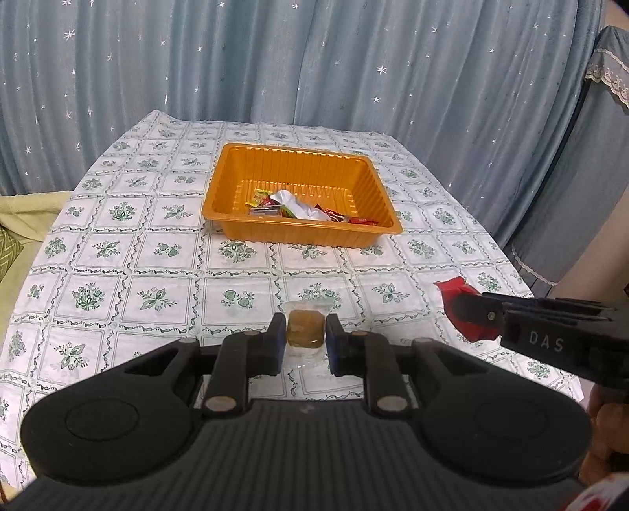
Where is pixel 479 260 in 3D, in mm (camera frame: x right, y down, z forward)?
(318, 22, 474)

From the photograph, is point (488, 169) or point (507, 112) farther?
point (488, 169)

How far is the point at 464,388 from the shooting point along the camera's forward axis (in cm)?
6.0

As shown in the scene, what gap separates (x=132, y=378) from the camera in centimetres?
6.3

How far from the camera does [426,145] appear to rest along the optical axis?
3.356ft

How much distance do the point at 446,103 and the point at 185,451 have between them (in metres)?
1.166

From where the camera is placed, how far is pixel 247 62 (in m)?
0.717

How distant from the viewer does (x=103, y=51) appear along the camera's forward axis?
0.542m

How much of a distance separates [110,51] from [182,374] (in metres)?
0.930

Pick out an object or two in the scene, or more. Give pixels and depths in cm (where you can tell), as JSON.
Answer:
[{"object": "clear wrapper", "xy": [306, 328]}, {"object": "flowered tablecloth", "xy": [117, 251], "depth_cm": 35.6}]

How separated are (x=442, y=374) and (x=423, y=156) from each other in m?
1.147

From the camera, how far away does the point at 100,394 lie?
0.174 feet

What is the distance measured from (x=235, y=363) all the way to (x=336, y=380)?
236 millimetres

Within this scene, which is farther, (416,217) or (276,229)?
(416,217)

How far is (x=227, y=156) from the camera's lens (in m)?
0.463

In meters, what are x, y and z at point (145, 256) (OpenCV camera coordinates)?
(-0.222, 0.011, 0.362)

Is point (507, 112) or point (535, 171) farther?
point (535, 171)

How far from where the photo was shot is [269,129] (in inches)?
29.86
